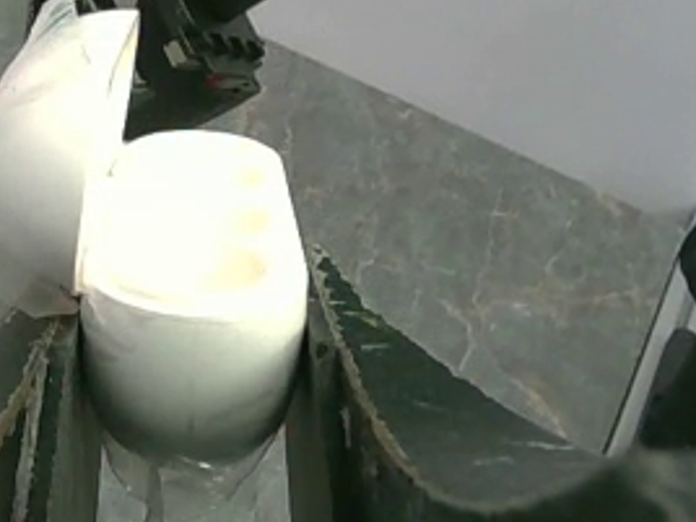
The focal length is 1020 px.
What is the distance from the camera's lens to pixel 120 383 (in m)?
0.108

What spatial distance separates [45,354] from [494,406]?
0.043 metres

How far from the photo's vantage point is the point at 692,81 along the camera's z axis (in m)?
0.815

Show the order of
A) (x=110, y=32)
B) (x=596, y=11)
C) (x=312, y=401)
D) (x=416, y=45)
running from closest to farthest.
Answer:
1. (x=312, y=401)
2. (x=110, y=32)
3. (x=596, y=11)
4. (x=416, y=45)

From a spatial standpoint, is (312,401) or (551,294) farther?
(551,294)

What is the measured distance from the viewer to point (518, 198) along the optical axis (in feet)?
2.602

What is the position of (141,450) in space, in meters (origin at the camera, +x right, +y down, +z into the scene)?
(-0.023, 0.020, 0.112)

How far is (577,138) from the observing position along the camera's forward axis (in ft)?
2.854

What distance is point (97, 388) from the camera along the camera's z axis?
112 mm

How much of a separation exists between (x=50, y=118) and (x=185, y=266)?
0.085 feet

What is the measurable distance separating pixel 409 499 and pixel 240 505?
426 mm

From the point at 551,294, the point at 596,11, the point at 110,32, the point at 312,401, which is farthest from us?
the point at 596,11

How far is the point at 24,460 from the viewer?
0.254 feet

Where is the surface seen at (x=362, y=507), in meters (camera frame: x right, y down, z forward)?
(0.001, 0.017, 0.072)

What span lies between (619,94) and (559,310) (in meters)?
0.240

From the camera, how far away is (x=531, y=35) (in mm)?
846

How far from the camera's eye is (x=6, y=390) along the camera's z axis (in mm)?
90

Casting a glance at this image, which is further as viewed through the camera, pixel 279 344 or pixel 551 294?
pixel 551 294

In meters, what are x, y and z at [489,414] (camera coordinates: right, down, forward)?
(0.012, 0.013, 0.092)

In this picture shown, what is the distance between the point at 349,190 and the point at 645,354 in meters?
0.218

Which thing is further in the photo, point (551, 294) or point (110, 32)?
point (551, 294)

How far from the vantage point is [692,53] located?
31.65 inches

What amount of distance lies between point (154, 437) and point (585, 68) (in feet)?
2.565
